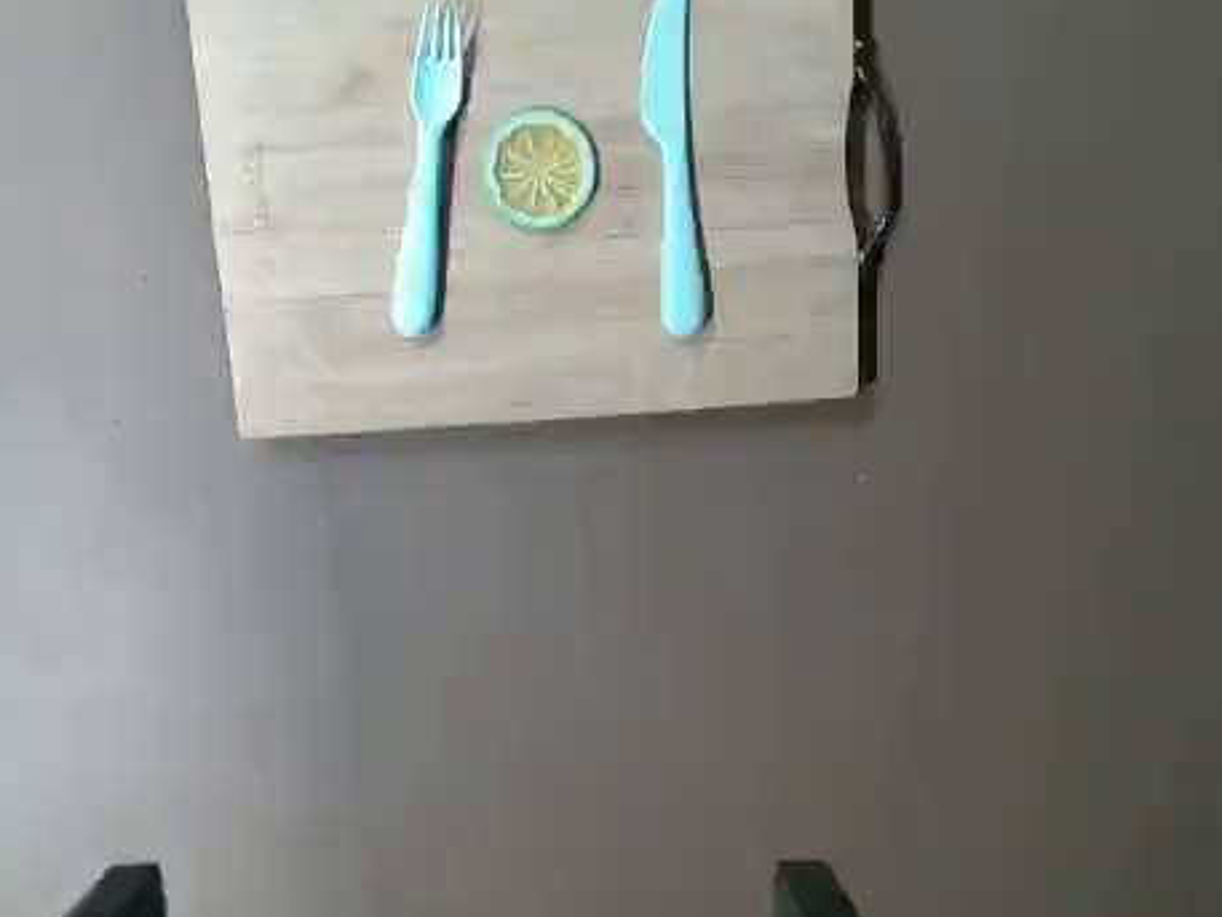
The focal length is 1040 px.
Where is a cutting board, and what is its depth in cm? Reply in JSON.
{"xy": [536, 359], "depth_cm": 55.2}
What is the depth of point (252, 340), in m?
0.559
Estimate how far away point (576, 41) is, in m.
0.522
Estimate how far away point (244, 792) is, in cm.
62.1
